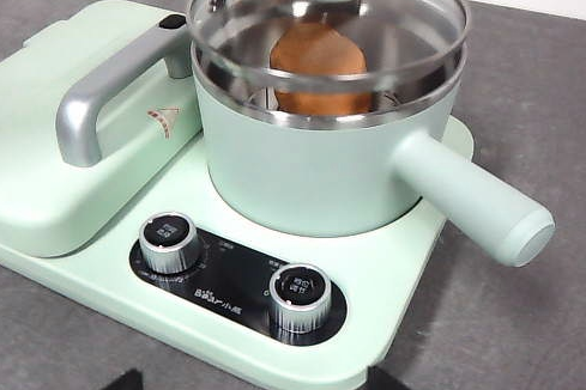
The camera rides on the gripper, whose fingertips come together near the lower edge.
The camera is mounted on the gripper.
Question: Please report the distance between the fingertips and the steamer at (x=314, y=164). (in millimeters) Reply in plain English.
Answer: I estimate 185 mm.

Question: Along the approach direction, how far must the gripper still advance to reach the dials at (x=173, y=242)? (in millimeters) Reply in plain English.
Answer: I'd say 184 mm.

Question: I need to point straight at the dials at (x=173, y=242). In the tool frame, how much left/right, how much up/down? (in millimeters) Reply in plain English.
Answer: Go 45 mm left and 31 mm down.

